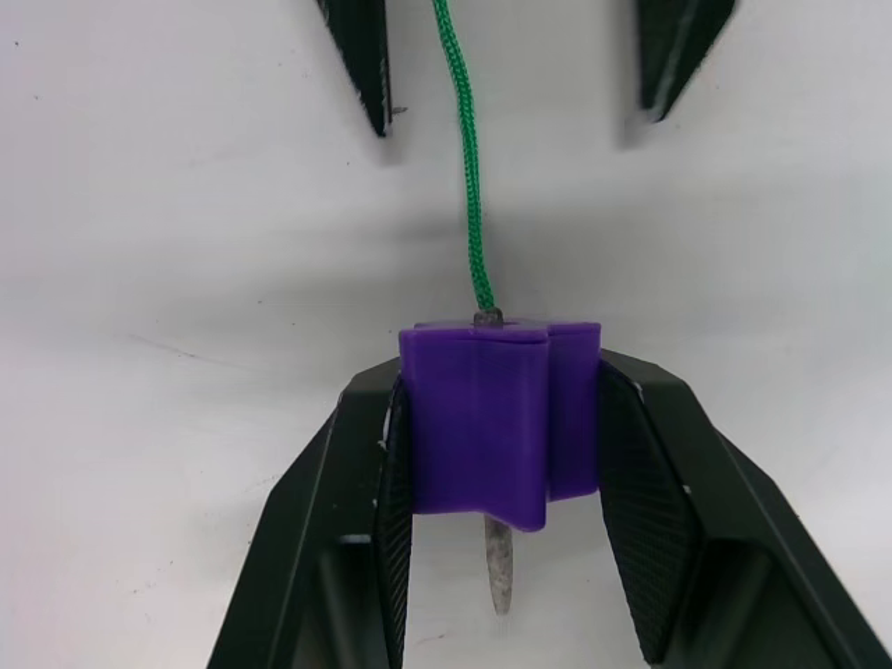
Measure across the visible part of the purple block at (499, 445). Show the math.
Real size ≈ 2.9 cm
Endpoints: (499, 328), (499, 519)
Size in the image = 519 - 328 = 191 px
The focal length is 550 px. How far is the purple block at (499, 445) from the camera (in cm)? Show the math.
Distance from the camera = focal length · real size / size in the image = 550 · 2.9 / 191 = 8.4 cm
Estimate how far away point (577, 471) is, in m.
0.087
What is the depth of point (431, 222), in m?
0.105
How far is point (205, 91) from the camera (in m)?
0.102
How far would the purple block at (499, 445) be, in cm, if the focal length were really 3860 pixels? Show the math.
Distance from the camera = focal length · real size / size in the image = 3860 · 2.9 / 191 = 58.6 cm
